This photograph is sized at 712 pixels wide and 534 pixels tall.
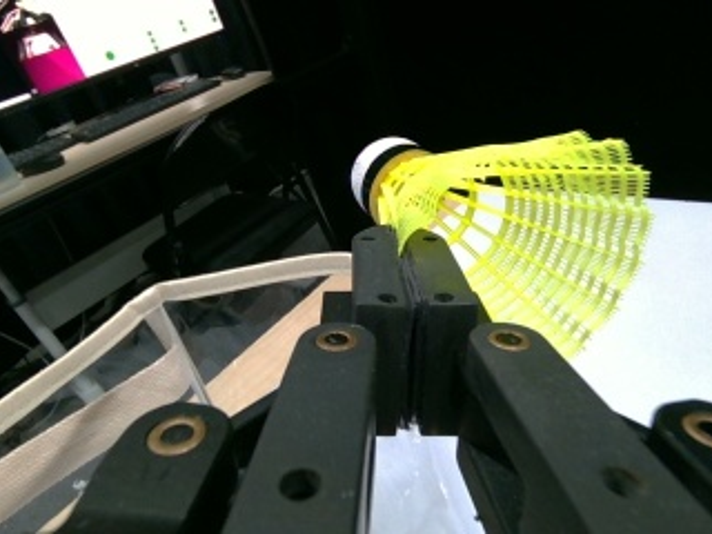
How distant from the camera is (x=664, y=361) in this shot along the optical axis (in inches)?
14.46

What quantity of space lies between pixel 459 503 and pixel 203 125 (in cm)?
90.3

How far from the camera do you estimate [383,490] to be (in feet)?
1.100

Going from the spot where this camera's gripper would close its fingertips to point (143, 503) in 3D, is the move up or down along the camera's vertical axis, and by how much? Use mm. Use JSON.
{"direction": "down", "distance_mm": 18}

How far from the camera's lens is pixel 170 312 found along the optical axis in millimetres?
239

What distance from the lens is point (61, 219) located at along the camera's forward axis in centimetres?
160.5

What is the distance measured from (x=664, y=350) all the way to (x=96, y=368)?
0.395 meters

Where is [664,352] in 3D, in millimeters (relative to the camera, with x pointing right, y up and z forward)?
(242, -67, 374)

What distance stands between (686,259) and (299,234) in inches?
38.16

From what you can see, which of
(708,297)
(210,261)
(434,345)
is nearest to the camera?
(434,345)

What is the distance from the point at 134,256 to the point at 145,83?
1.887ft

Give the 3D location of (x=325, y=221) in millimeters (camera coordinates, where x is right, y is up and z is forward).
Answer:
(-88, 133, 1409)

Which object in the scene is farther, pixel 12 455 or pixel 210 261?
pixel 210 261

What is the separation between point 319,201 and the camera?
1.414 metres

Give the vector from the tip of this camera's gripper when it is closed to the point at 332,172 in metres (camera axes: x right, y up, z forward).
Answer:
(-0.081, 0.288, 1.325)

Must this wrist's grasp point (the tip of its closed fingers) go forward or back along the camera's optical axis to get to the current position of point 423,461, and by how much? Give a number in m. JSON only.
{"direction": "forward", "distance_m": 0.235}

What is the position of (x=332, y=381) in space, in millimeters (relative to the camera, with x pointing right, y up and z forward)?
(-3, -16, 65)

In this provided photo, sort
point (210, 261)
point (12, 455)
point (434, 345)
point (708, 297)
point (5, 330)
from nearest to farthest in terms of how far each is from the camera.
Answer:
point (434, 345)
point (12, 455)
point (708, 297)
point (210, 261)
point (5, 330)

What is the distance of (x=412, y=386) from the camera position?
89 mm

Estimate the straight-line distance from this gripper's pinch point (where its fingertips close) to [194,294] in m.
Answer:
0.151

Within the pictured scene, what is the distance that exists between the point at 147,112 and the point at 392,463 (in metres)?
1.271

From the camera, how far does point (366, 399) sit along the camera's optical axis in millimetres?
62

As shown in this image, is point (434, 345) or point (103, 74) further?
point (103, 74)

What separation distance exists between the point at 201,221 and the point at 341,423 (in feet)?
4.640

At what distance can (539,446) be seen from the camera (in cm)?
5.3

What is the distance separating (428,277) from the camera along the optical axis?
9.3 cm

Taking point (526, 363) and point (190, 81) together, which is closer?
point (526, 363)
